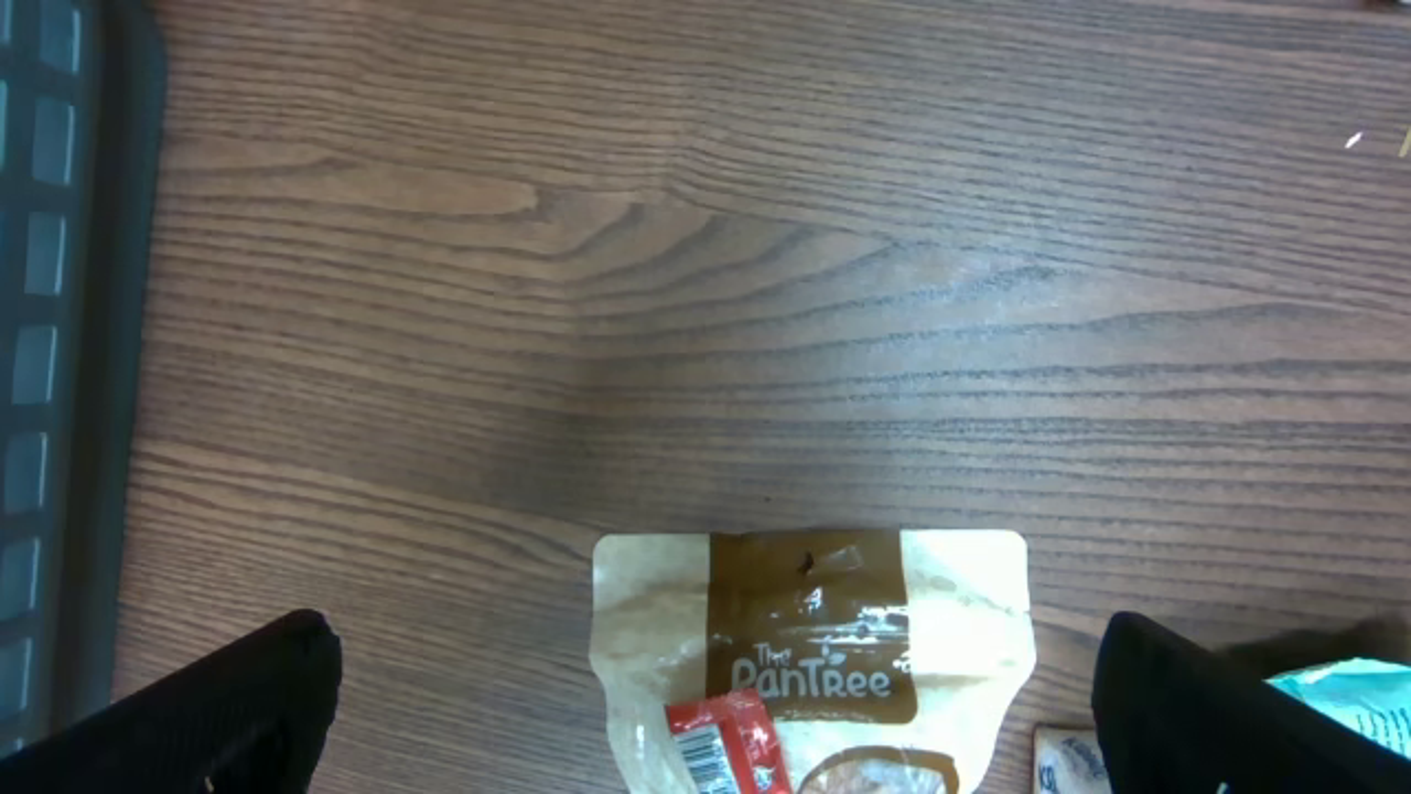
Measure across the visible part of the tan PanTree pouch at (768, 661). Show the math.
Physical span ≈ 15.5 cm
Endpoints: (591, 661), (1032, 661)
Span in the image = 1032 − 591 = 441 px
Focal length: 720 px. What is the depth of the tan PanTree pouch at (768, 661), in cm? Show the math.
Depth = focal length × physical span / span in the image = 720 × 15.5 / 441 = 25.3 cm
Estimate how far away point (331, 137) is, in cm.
27.4
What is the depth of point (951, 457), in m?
0.256
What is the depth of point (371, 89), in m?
0.271
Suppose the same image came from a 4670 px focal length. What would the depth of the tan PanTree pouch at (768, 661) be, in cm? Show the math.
Depth = focal length × physical span / span in the image = 4670 × 15.5 / 441 = 164.1 cm
